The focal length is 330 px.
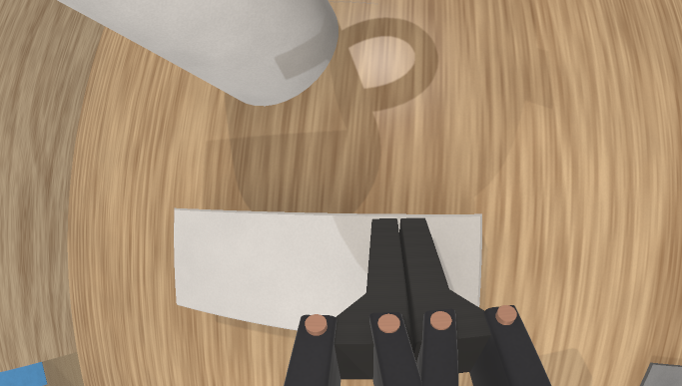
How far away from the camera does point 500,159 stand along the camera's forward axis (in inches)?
4.90

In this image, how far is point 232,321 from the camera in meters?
0.158

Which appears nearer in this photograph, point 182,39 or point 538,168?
point 182,39

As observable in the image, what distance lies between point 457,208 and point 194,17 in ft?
0.388

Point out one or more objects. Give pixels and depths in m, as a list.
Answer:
- block (300, 261): 0.120 m
- mug (215, 9): 0.084 m

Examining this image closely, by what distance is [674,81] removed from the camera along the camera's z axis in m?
0.096

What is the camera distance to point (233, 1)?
86 millimetres

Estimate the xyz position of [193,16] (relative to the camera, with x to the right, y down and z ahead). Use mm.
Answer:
(-45, -52, 82)

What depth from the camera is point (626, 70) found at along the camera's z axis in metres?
0.106

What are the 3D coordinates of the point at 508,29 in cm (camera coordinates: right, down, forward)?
(7.6, -7.6, 12.5)

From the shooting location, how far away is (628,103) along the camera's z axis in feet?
0.348

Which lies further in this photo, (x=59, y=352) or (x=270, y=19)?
(x=59, y=352)

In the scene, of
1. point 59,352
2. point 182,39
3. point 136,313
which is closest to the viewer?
point 182,39

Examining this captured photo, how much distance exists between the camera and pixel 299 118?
15.3cm

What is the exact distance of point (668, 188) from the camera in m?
0.098

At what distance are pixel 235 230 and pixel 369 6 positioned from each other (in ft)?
0.403

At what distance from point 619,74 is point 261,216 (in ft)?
0.566

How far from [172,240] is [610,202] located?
22.2 centimetres
